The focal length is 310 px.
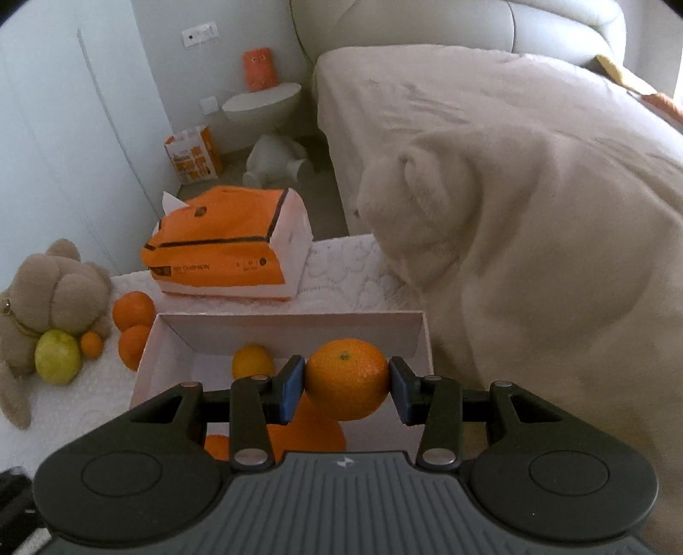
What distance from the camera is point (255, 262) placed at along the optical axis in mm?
254

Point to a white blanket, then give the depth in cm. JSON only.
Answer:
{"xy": [534, 238], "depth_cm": 14.7}

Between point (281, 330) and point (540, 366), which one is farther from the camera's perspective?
point (281, 330)

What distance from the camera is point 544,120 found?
0.473 meters

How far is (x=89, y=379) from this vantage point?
0.251 m

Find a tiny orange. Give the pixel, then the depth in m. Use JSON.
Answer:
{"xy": [91, 343], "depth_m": 0.256}

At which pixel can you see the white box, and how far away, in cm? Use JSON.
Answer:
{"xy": [293, 327], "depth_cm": 20.8}

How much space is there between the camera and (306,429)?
160 millimetres

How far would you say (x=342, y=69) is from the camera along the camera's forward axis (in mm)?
738

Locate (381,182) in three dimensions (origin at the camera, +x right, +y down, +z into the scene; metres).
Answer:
(0.027, -0.075, 0.218)

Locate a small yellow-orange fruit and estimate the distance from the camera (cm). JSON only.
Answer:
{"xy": [252, 361], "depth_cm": 21.9}

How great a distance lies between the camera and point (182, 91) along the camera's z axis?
117.6cm

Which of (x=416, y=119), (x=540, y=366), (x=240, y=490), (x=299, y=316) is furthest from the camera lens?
(x=416, y=119)

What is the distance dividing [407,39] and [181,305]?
1263 mm

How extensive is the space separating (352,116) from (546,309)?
0.526 meters

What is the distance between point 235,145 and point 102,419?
1540mm

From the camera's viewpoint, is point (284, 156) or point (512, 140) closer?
point (512, 140)

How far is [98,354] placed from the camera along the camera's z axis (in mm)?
264

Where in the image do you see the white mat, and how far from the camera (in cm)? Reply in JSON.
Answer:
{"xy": [341, 268], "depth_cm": 30.5}

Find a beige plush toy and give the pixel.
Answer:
(46, 295)

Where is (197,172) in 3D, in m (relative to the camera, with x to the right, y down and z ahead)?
(-0.724, -0.574, 1.384)

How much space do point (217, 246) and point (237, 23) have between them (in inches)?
53.90

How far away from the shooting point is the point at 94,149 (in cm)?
75.1
